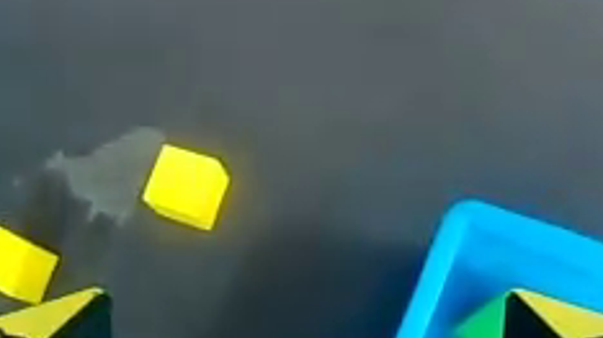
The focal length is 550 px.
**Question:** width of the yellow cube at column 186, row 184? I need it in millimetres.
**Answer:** 37

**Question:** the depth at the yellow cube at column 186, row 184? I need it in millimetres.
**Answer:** 252

